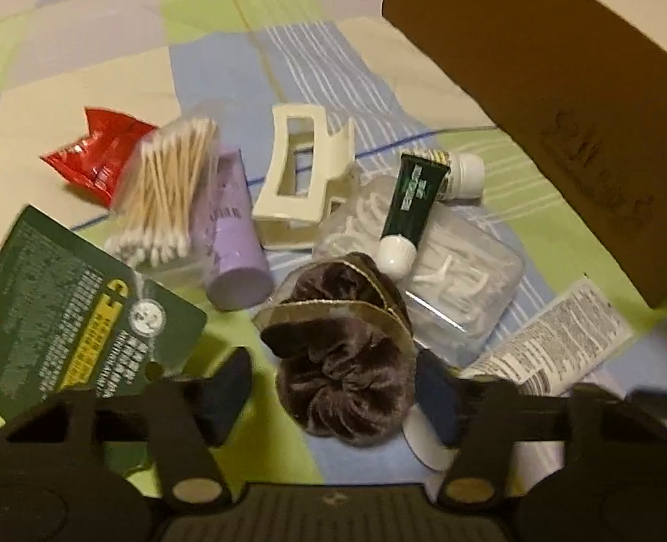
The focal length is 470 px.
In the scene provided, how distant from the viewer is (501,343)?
0.612ft

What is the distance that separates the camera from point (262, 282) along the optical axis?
194 mm

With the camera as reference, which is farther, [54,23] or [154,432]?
[54,23]

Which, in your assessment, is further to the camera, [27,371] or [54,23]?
[54,23]

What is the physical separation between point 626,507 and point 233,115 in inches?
11.07

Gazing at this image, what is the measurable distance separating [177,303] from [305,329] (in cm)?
5.3

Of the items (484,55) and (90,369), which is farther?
(484,55)

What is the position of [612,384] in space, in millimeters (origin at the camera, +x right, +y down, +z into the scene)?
(135, 57, 192)

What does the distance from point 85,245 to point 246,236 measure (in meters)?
0.07

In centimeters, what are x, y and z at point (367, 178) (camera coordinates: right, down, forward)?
(1.9, -5.1, 25.1)

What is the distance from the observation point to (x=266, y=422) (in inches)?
6.83

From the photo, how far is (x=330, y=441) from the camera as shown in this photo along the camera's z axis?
171 mm

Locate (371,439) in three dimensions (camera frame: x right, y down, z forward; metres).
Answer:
(0.013, 0.059, 0.156)

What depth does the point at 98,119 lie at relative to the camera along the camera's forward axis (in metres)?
0.23

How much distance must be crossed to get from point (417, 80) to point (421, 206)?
170mm

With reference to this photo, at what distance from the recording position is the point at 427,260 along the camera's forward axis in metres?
0.20

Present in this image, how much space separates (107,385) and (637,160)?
265 millimetres

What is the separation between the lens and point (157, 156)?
21.0 centimetres

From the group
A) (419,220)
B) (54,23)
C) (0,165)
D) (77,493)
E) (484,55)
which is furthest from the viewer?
(54,23)

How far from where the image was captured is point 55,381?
6.14 inches

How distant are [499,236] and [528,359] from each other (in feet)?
0.28

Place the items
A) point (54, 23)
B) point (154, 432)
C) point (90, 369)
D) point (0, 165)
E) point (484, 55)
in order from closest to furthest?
point (154, 432), point (90, 369), point (0, 165), point (484, 55), point (54, 23)

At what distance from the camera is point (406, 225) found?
0.18 m
